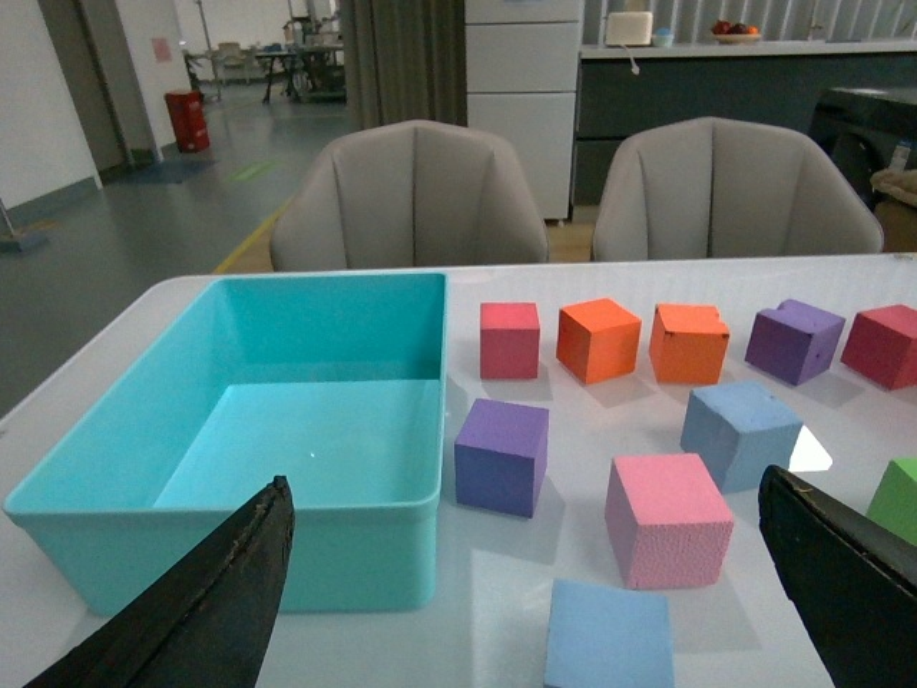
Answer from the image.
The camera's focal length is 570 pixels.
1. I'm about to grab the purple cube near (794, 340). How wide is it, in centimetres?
8.1cm
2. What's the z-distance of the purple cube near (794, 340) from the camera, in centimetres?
55.4cm
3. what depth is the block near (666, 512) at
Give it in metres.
0.345m
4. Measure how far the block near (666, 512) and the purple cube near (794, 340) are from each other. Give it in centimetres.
31.0cm
